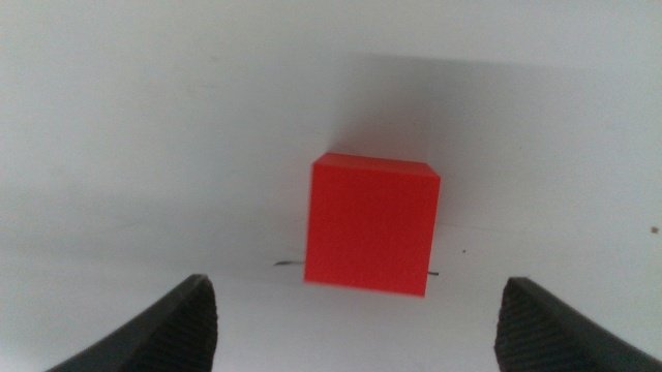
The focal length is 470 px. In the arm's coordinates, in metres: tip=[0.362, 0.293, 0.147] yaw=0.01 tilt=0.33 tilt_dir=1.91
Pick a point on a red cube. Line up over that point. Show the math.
Red cube: pixel (373, 194)
Spot straight below the gripper: (363, 268)
Offset right in the image ≈ 0.004 m
Offset up in the image ≈ 0.027 m
Image right, in the arm's axes = (cos(yaw), sin(yaw)) = (cos(0.01), sin(0.01)) = (1.000, 0.010)
Image up, in the arm's axes = (-sin(yaw), cos(yaw)) = (-0.010, 1.000)
Move = offset right × image right + offset up × image up = 0.004 × (1.000, 0.010) + 0.027 × (-0.010, 1.000) = (0.004, 0.027) m
New position = tip + move = (0.362, 0.293) + (0.004, 0.027) = (0.366, 0.320) m
Distance to move = √(0.004² + 0.027²) = 0.027 m
Lined up before moving (within 0.02 m)? 0.027 ≥ 0.02, so no
